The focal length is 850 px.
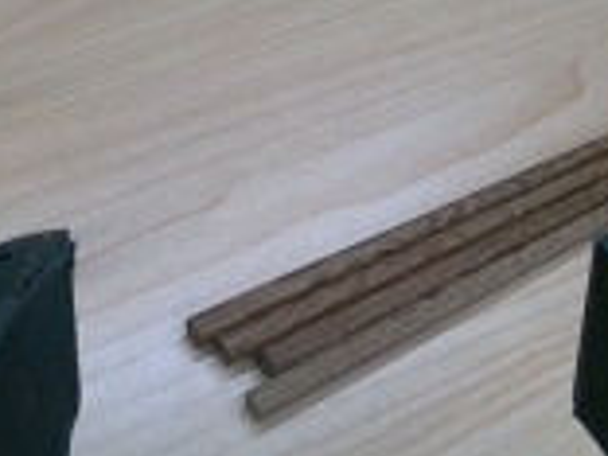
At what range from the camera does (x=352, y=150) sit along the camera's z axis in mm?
241

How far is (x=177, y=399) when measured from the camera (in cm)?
18.5

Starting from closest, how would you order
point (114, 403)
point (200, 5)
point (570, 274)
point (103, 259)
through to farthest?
point (114, 403) → point (103, 259) → point (570, 274) → point (200, 5)

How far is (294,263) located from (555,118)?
0.103m

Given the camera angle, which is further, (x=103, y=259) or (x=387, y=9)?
(x=387, y=9)

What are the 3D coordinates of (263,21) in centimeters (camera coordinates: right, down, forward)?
(-1.3, -6.4, 26.6)

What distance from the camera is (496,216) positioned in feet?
0.749

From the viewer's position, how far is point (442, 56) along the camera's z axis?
0.272 m

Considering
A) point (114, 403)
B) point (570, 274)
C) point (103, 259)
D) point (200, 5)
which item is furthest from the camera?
point (200, 5)

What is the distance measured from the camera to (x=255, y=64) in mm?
254

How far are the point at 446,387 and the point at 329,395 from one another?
29 millimetres

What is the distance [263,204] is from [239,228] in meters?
0.010

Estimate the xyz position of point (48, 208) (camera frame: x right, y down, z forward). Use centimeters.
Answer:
(-6.4, -0.5, 20.8)

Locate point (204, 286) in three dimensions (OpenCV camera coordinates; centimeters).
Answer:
(-2.4, 1.4, 20.4)

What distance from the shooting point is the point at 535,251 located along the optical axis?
22.6 centimetres

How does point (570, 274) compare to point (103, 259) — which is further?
point (570, 274)

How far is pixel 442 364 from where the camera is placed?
0.669 ft

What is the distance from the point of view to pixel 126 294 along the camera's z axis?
19.8 cm

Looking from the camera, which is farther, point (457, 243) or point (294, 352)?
point (457, 243)

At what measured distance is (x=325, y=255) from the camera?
0.711 feet

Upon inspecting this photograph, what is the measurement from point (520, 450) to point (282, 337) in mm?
60

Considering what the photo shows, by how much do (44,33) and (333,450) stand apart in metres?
0.146

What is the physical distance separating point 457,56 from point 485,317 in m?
0.097
